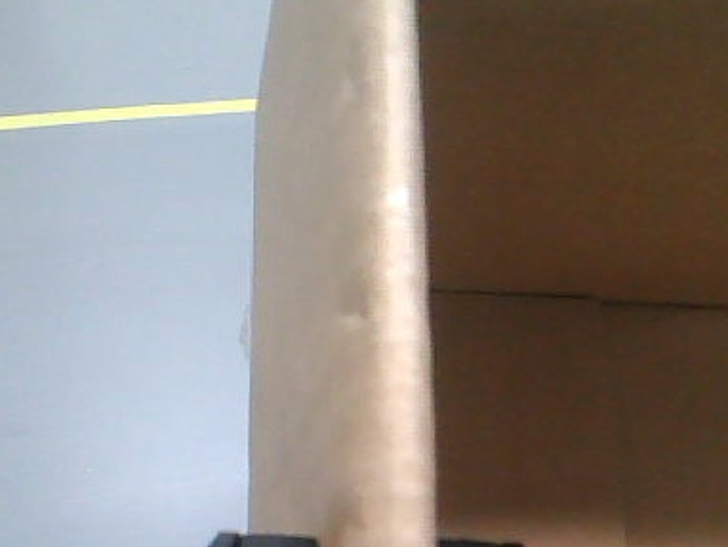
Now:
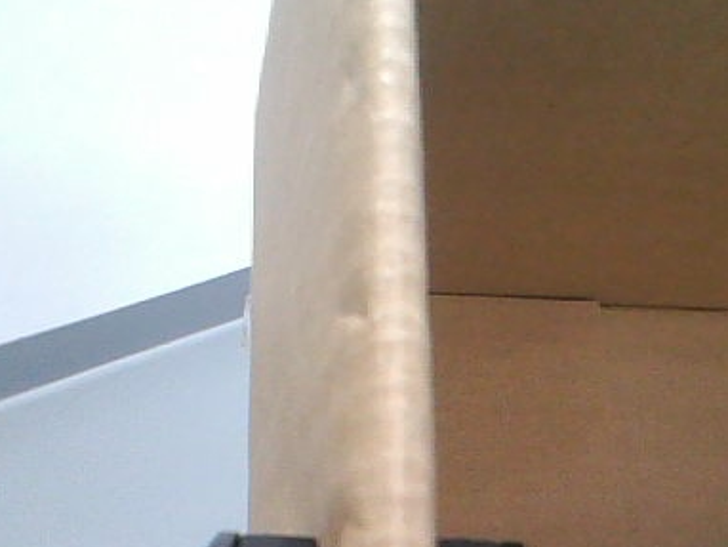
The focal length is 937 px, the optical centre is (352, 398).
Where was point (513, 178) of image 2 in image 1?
[506, 183]
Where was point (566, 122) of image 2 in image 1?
[558, 129]
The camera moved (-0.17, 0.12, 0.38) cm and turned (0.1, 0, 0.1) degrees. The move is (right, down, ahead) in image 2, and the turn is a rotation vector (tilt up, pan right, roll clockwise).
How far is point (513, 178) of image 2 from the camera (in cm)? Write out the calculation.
Same point in image 1: (506, 183)
Lens distortion: small
With the camera's turn undone = (506, 183) rotated by (-0.1, 0, -0.1) degrees = (506, 184)
Parallax in x = 506 - 513 = -7 px, too small to triangulate
Depth by eye ~ 28.0 cm
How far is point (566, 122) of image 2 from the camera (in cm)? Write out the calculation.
Same point in image 1: (558, 129)
Lens distortion: small
With the camera's turn undone = (558, 129) rotated by (-0.1, 0, -0.1) degrees = (557, 130)
Parallax in x = 557 - 566 = -9 px, too small to triangulate
Depth by eye ~ 24.6 cm
